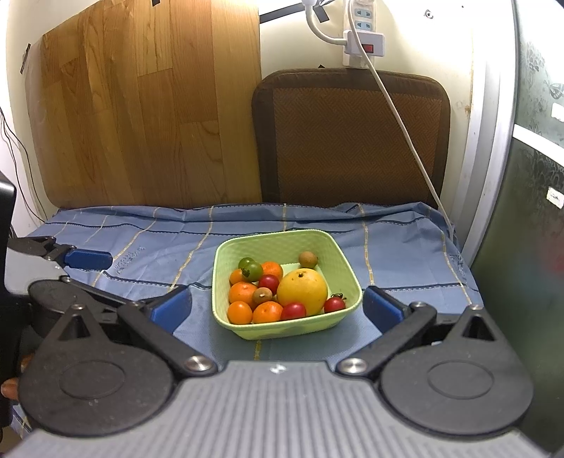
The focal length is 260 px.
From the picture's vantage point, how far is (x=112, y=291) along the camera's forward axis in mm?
355

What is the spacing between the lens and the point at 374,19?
30.3cm

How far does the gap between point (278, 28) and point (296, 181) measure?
0.975 feet

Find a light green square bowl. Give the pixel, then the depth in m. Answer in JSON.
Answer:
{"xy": [343, 262], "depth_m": 0.328}

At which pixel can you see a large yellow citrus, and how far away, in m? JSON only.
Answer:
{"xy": [301, 291], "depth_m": 0.285}

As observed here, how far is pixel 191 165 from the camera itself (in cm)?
50.8

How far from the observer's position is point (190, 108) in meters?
0.445

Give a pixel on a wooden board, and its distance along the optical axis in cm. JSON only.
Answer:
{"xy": [148, 116], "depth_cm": 45.9}

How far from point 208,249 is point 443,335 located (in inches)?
16.50

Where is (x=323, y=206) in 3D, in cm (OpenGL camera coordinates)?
(9.1, 4.0, -52.1)

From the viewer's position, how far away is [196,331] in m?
0.300

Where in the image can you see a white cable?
(398, 116)

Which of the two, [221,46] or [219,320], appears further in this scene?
[221,46]

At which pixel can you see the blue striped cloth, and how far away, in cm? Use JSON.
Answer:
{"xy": [405, 254], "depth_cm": 40.5}

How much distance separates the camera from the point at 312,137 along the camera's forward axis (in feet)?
1.463

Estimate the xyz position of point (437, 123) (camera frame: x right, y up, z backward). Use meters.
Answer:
(0.303, 0.197, -0.399)

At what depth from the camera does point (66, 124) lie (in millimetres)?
466

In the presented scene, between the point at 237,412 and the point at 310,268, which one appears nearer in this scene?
the point at 237,412

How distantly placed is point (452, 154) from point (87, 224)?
875 millimetres

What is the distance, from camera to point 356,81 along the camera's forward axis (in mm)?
377

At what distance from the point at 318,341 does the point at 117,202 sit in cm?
59.1

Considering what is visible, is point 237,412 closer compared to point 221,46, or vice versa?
point 237,412

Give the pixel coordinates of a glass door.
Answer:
[529, 211]
